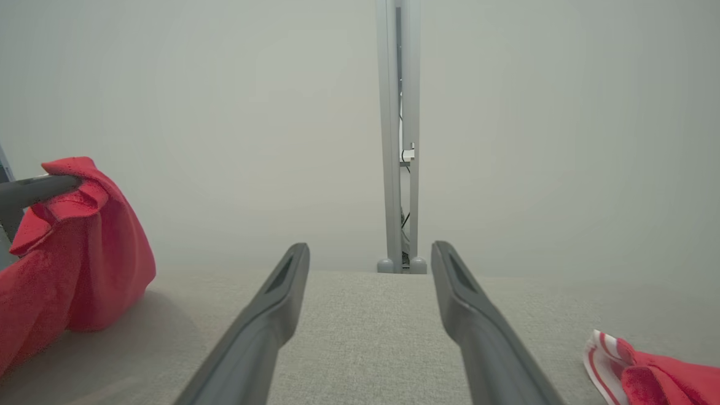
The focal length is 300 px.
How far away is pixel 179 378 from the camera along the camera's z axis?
9.35 inches

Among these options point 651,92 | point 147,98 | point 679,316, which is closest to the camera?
point 679,316

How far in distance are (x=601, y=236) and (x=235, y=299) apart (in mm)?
676

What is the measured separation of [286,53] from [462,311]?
621 mm

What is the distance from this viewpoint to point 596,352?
215 millimetres

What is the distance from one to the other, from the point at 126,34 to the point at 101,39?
6.3cm

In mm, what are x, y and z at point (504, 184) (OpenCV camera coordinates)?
(285, -35, 598)

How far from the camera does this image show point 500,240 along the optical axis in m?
0.63

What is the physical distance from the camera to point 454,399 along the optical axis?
0.674ft

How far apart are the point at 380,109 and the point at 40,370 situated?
0.57 metres

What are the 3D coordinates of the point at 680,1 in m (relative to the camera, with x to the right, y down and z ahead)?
(0.509, -0.322, 0.461)

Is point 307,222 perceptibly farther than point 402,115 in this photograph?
Yes

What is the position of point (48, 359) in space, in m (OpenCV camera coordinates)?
(-0.290, 0.146, 0.265)

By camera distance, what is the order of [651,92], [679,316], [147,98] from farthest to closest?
[147,98]
[651,92]
[679,316]

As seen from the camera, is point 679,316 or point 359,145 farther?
point 359,145

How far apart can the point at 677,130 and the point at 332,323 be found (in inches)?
26.52

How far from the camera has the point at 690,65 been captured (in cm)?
48.1

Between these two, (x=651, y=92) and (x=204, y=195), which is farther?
(x=204, y=195)

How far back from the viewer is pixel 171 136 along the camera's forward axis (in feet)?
2.21

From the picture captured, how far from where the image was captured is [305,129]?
627 mm

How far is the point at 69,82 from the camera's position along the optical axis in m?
0.67

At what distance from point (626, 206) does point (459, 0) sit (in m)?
0.49

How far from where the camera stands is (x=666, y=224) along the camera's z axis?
1.830 feet
